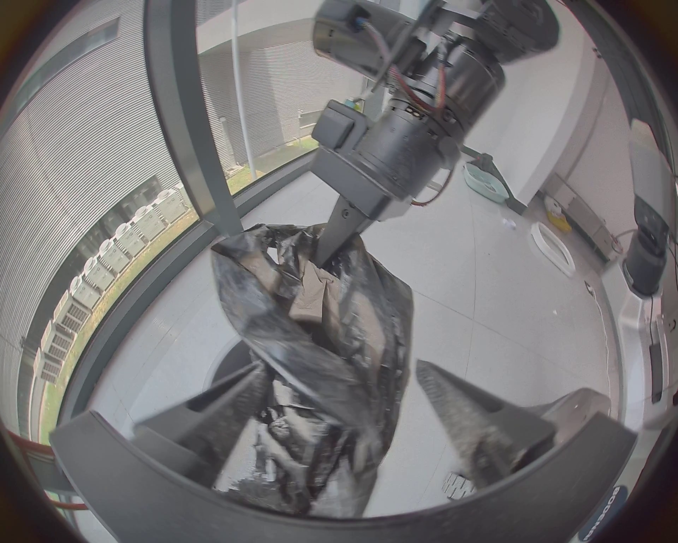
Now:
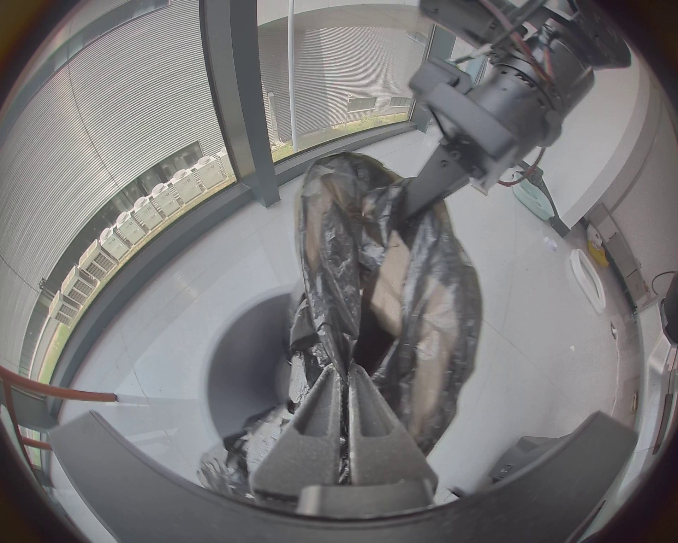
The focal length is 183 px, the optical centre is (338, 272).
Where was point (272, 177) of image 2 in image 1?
[233, 210]
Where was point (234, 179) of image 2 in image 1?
[197, 217]
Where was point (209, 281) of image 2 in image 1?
[189, 323]
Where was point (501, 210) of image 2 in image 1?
[457, 203]
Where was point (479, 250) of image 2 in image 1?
[440, 246]
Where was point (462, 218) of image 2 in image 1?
[420, 219]
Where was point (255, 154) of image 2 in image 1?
[212, 190]
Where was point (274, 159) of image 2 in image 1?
[232, 192]
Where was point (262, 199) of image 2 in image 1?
[226, 233]
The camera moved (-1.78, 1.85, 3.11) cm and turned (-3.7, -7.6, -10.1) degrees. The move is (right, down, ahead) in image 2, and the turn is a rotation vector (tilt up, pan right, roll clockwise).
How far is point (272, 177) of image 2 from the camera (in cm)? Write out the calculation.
Match in image 1: (233, 210)
Lens distortion: too large to triangulate
Estimated depth: about 53.2 cm
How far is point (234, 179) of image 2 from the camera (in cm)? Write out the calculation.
Match in image 1: (197, 217)
Lens distortion: too large to triangulate
Estimated depth: about 57.8 cm
